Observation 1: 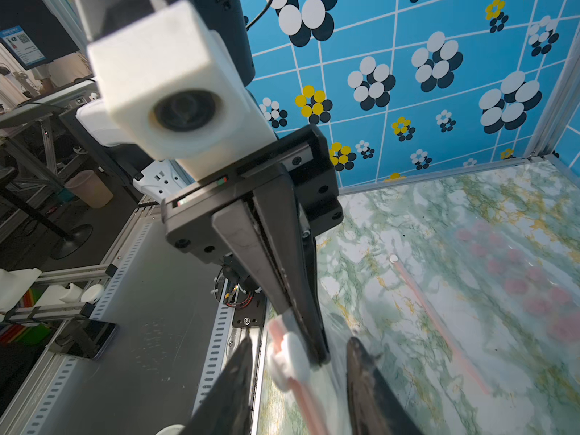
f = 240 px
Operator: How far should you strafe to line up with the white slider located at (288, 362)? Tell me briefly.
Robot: Should be 0.2 cm to the left.
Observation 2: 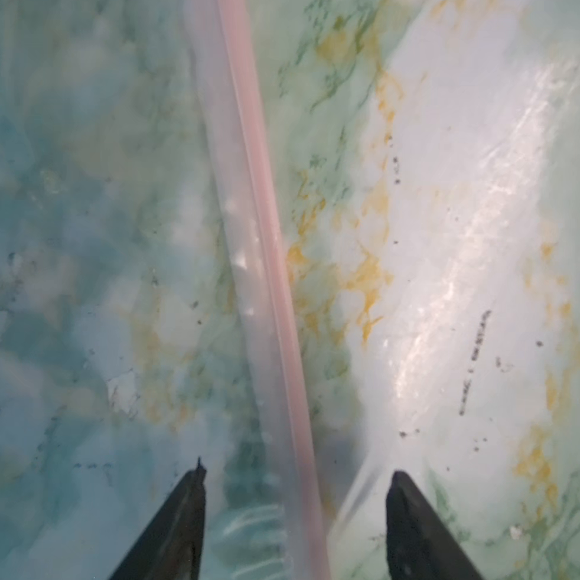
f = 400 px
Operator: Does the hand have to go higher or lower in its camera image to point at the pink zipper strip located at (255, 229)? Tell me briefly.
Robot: Up, in its own frame.
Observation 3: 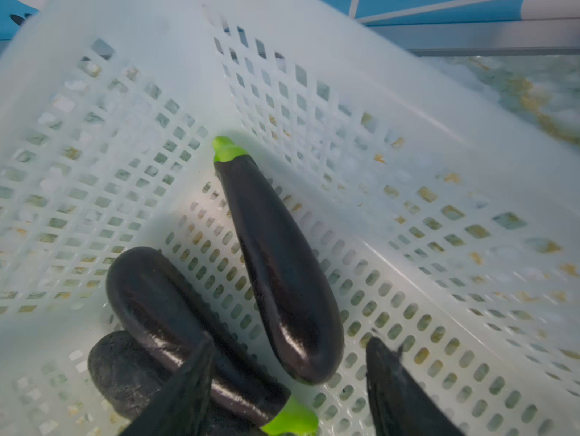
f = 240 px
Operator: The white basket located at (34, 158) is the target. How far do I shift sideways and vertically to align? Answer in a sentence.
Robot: I'd say 12.9 cm to the left and 5.6 cm up.
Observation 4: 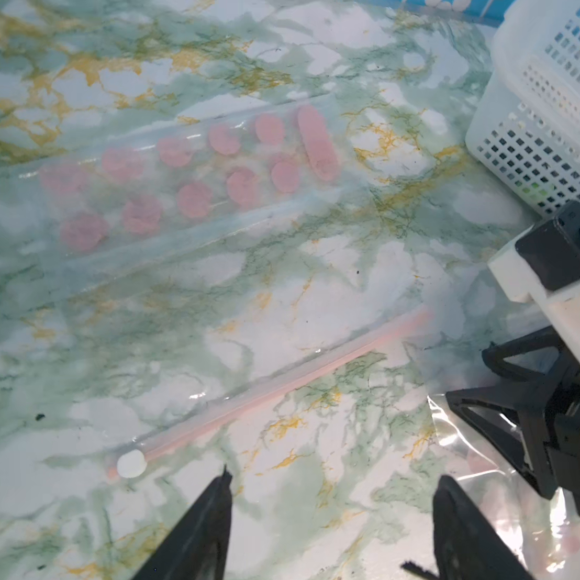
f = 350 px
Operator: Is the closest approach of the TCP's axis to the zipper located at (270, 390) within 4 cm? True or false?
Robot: False.
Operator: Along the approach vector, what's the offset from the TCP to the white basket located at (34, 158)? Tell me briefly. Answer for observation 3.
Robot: 6.0 cm from the fingertips.
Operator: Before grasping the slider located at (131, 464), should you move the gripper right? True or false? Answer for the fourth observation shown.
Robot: False.
